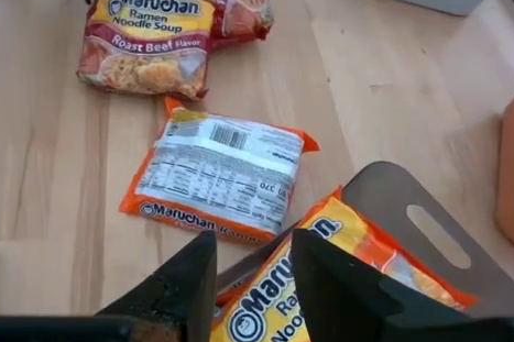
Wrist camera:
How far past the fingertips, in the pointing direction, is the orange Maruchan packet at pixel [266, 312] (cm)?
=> roughly 8.1 centimeters
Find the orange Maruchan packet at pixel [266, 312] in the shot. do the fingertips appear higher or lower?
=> higher
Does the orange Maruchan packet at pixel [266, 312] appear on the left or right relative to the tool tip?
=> right
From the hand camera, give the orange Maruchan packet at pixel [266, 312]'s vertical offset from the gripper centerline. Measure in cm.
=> down: 9.5 centimeters
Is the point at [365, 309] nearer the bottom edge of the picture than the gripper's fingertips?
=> yes
